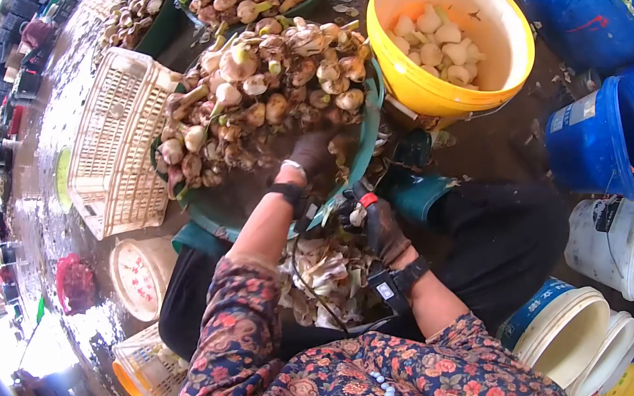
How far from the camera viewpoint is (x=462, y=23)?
413 millimetres

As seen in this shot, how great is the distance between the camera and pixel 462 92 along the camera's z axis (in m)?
0.292

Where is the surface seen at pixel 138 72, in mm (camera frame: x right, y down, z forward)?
(-690, -459, 684)

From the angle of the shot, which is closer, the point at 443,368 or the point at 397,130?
the point at 443,368

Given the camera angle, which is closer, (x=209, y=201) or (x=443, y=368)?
(x=443, y=368)

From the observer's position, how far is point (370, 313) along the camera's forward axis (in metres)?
0.655

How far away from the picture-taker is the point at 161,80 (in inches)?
19.95

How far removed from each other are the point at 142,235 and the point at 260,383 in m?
0.935

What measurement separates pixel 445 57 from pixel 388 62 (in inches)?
9.66

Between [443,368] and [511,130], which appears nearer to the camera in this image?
[443,368]

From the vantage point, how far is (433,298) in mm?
324

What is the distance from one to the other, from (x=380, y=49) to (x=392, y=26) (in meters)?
0.178

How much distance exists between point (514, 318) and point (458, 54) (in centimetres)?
63.3

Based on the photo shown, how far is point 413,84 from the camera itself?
1.117ft

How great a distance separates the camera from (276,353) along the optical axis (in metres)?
0.267

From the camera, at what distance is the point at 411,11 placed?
1.372 ft

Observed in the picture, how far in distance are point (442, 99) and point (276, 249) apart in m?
0.331

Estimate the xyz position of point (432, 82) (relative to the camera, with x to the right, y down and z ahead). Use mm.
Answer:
(161, -162, 300)

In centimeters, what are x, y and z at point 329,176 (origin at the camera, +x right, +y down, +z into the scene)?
(2.6, -4.7, 54.0)

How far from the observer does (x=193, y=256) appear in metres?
0.486

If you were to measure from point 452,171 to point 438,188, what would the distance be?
0.243m
